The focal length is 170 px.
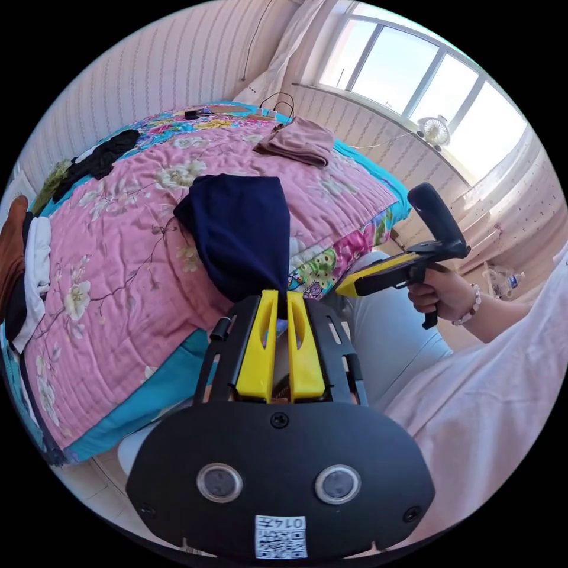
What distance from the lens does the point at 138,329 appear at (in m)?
0.21

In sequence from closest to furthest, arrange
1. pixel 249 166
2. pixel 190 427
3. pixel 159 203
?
1. pixel 190 427
2. pixel 159 203
3. pixel 249 166

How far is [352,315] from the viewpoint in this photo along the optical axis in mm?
357

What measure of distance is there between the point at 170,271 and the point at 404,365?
1.497ft

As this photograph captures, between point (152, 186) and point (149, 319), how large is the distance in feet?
1.41

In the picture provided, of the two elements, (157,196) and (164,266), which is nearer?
(164,266)

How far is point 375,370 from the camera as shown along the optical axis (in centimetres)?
25.8

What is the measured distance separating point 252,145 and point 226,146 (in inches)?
4.44

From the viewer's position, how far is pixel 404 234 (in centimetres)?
137.3

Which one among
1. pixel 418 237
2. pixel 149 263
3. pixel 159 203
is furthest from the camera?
pixel 418 237

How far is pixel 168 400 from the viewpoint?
21.0 cm

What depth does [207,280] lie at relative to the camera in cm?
27.5

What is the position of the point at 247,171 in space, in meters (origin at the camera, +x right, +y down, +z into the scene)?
(-0.124, -0.370, 0.436)

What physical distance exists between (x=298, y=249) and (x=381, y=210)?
0.44 m

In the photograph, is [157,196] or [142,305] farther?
[157,196]

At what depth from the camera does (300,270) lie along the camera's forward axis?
358mm

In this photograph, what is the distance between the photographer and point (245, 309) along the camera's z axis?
0.10 m

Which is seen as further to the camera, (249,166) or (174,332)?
(249,166)

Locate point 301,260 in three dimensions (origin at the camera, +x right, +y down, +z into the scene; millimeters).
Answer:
(32, -65, 356)

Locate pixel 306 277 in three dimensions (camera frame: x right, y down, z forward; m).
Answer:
(0.046, -0.029, 0.378)

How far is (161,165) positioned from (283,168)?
1.455ft

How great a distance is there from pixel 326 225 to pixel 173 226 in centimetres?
37.2

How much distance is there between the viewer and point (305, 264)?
0.36 meters
